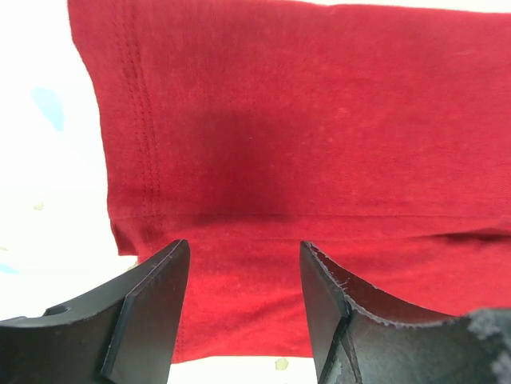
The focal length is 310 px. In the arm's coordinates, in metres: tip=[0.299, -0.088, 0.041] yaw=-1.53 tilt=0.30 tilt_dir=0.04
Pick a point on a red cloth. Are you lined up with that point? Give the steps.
Red cloth: at (267, 126)
Where the gripper would land: (245, 212)
Gap right in the image ≈ 0.011 m
Gap up in the image ≈ 0.050 m
Image right, in the arm's axes = (cos(yaw), sin(yaw)) = (cos(-1.53), sin(-1.53)) = (0.041, -0.999)
Image up, in the arm's axes = (-sin(yaw), cos(yaw)) = (0.999, 0.041)
Move = gap right × image right + gap up × image up = 0.011 × (0.041, -0.999) + 0.050 × (0.999, 0.041) = (0.050, -0.009) m
Target = tip + move = (0.299, -0.088) + (0.050, -0.009) = (0.349, -0.097) m
Length of the move = √(0.050² + (-0.009)²) = 0.051 m
Lined up (within 0.02 m)? 0.051 ≥ 0.02, so no
